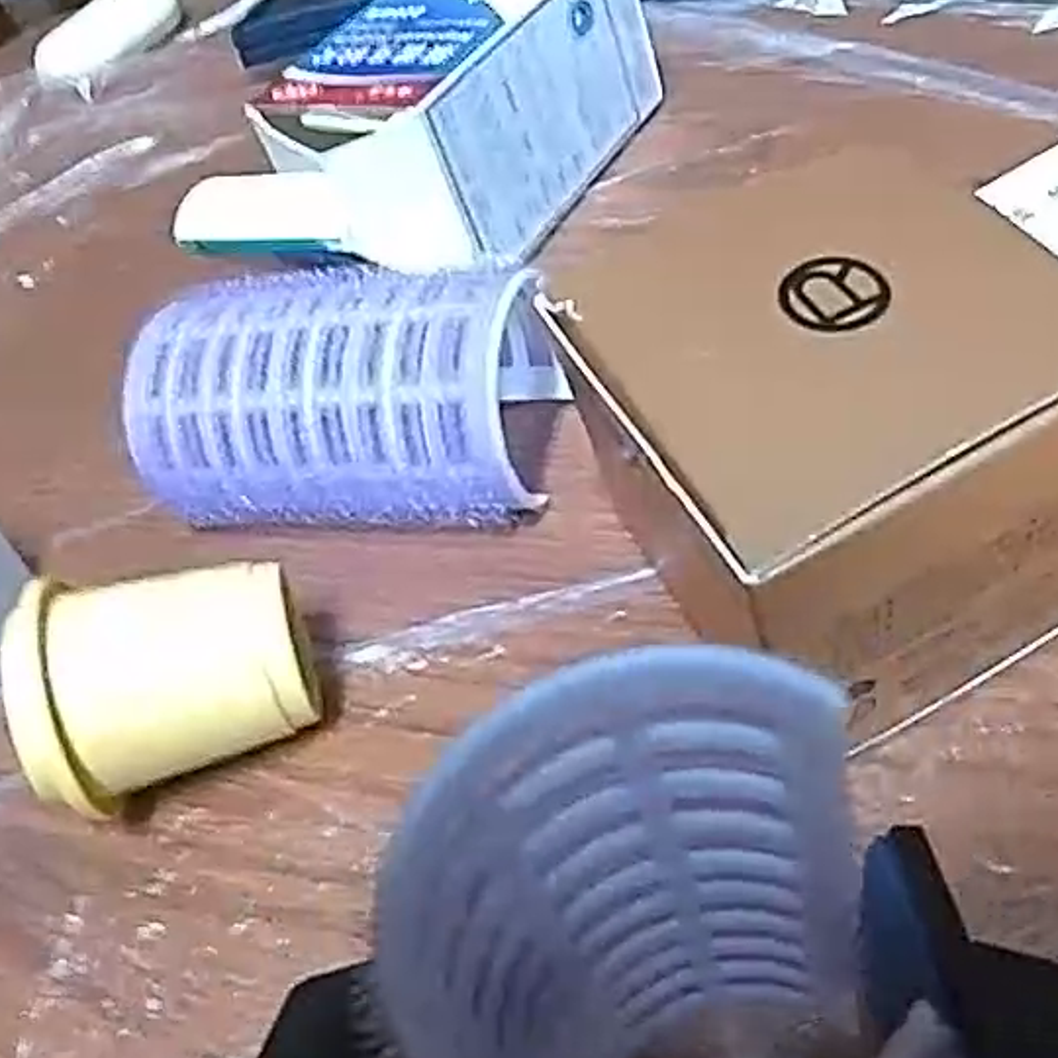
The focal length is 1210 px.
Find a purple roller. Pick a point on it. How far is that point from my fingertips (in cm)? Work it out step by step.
Where the fingertips would meet: at (694, 915), depth: about 12.9 cm
Purple roller: at (345, 392), depth: about 17.7 cm
Ahead = object depth - fingertip depth = 17.7 - 12.9 = 4.8 cm
Right of the fingertips: about -5.2 cm
Down from the fingertips: about -6.5 cm
Total distance = sqrt(ahead^2 + right^2 + down^2) = sqrt(4.8^2 + (-5.2)^2 + (-6.5)^2) = 9.6 cm
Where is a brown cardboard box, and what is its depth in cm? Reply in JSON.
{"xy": [878, 437], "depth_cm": 12.5}
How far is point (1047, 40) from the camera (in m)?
0.254
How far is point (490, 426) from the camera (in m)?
0.172
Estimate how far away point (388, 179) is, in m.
0.201
